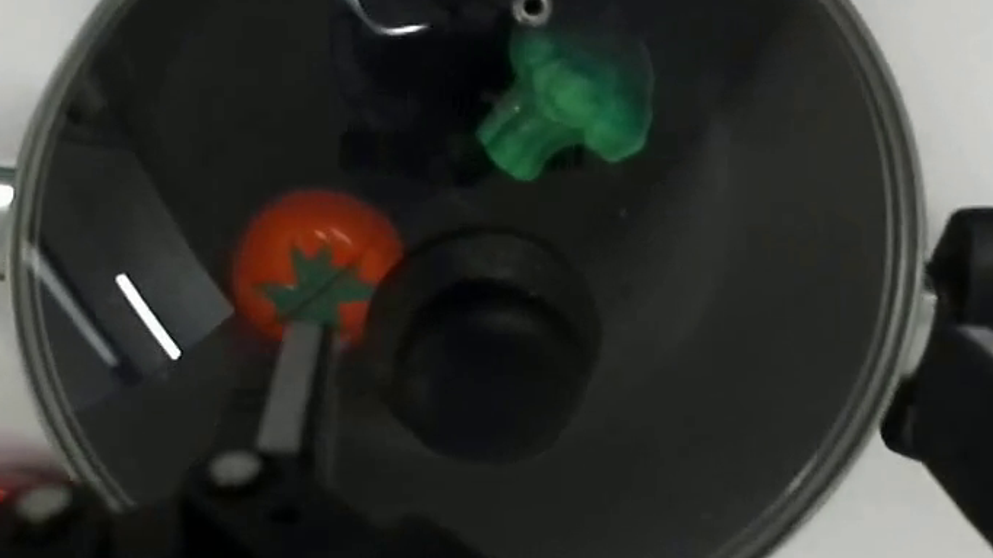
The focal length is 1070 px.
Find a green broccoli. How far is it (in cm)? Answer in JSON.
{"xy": [575, 98], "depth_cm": 33.8}
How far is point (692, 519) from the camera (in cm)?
33.5
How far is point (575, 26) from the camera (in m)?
0.333
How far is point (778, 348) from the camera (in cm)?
34.1
